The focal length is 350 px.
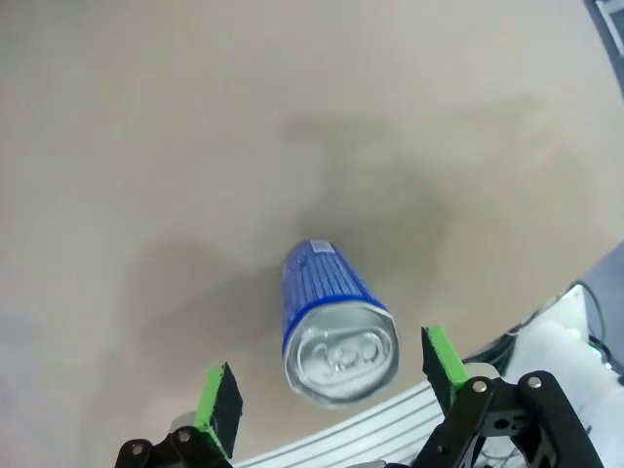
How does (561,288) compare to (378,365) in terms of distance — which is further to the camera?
(561,288)

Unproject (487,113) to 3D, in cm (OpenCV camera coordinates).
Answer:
(17.0, -12.0, 28.8)

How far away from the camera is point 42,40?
201mm

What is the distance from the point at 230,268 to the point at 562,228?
354 mm

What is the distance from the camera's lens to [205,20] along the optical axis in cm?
23.0

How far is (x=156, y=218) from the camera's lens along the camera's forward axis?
0.809 ft

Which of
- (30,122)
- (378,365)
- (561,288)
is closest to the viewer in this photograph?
(378,365)

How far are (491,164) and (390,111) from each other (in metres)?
0.114

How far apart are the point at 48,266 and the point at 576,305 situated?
56.9cm

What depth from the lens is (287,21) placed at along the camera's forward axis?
242 mm

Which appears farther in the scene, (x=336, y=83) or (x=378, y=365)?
(x=336, y=83)

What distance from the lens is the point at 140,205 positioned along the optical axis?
24.3cm

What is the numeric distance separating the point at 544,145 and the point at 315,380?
338mm

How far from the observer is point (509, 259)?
12.46 inches

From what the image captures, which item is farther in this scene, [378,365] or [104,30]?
[104,30]

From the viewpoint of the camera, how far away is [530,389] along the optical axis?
85 millimetres

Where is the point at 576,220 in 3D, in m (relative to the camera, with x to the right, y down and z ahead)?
(0.319, -0.025, 0.332)

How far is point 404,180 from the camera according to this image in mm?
281

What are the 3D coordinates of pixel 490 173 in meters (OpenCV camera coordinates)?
(0.173, -0.064, 0.297)

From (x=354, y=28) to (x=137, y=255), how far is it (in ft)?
0.821

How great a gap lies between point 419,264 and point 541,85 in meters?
0.245

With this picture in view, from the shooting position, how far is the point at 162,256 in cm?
25.2

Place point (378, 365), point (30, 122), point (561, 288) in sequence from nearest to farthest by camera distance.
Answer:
1. point (378, 365)
2. point (30, 122)
3. point (561, 288)
